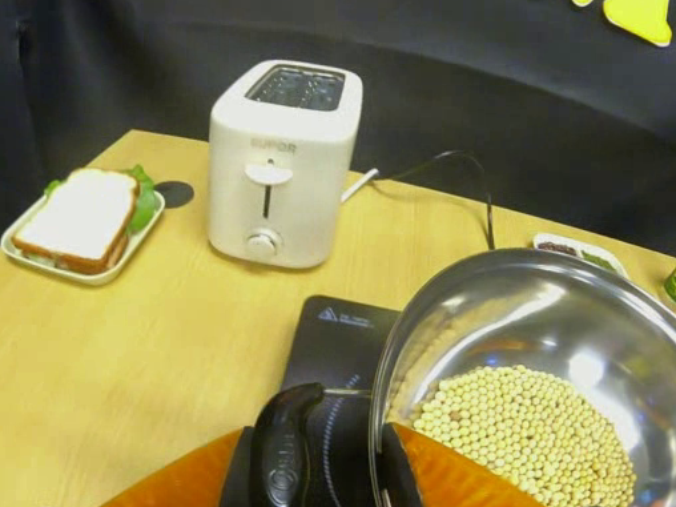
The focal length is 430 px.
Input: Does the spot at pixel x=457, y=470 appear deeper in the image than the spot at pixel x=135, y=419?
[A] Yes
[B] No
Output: [B]
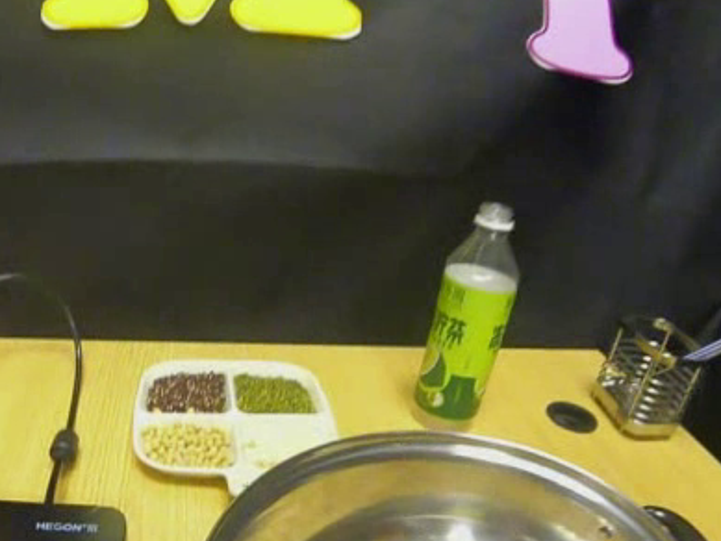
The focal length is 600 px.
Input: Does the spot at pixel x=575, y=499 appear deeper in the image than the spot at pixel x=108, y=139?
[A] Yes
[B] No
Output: [B]
